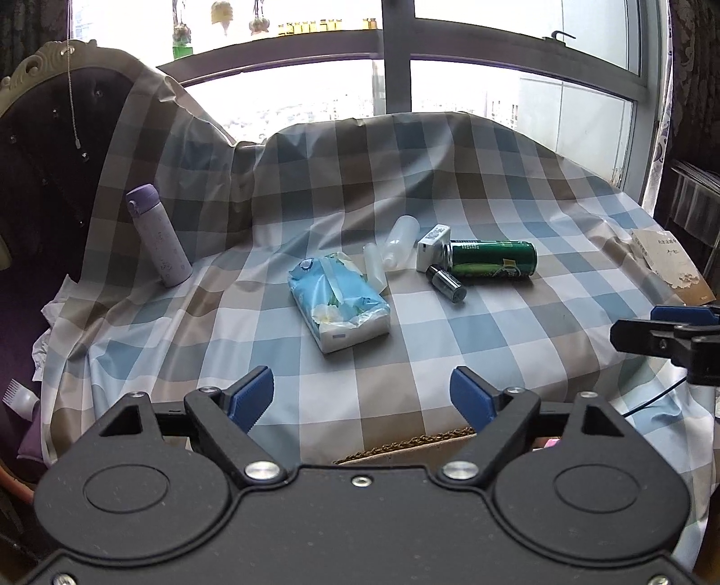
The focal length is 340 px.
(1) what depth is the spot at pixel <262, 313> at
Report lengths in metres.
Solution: I'd say 0.447m.
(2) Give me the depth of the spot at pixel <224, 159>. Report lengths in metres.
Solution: Roughly 0.581m from the viewpoint.
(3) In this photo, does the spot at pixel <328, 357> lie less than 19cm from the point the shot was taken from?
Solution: No.
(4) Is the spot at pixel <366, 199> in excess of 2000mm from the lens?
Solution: No.
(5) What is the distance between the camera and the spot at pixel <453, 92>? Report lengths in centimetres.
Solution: That's 85.3cm.
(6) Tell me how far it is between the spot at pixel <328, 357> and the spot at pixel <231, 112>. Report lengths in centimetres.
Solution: 76.9cm or so.
